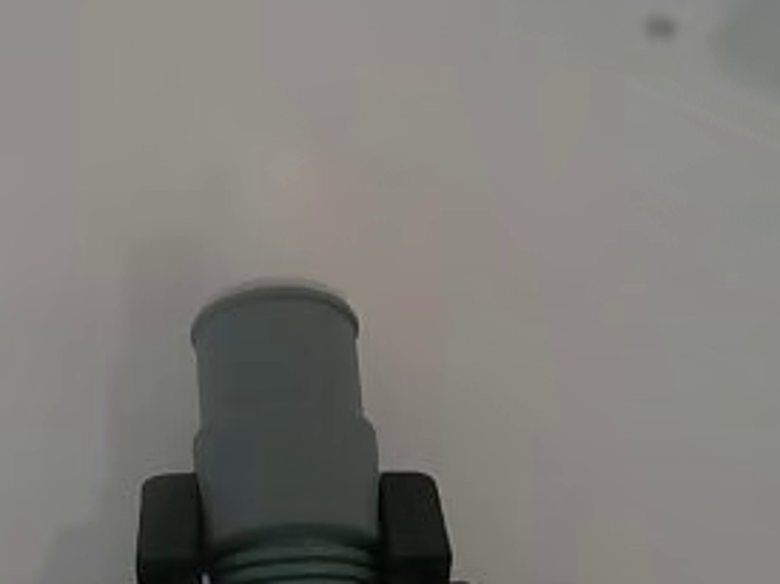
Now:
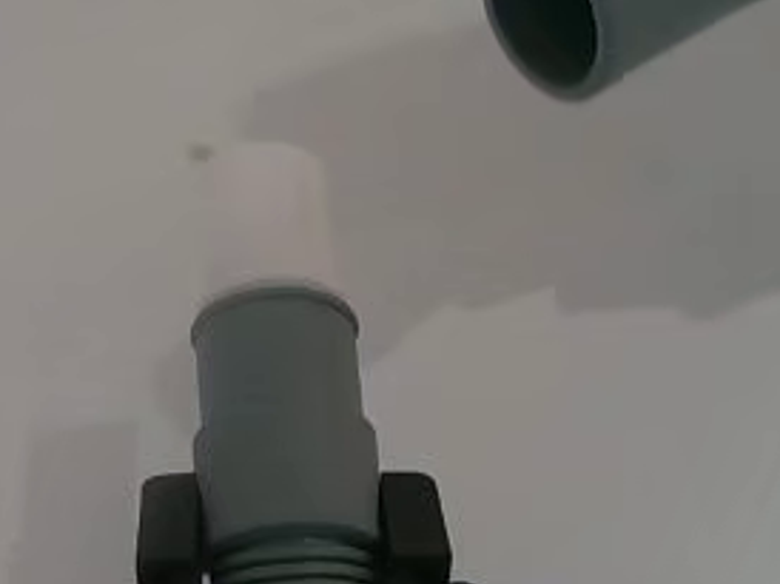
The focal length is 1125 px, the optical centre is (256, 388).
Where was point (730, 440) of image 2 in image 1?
out of view
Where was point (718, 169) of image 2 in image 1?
out of view
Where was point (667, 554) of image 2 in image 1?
out of view
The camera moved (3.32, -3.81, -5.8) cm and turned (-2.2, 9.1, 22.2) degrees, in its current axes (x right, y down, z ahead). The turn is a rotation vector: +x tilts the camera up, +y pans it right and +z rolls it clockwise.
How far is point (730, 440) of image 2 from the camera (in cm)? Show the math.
In image 1: out of view, so can't triangulate
Depth ≈ 20.5 cm
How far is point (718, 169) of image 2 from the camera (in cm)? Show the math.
In image 1: out of view, so can't triangulate
Depth ≈ 22.7 cm
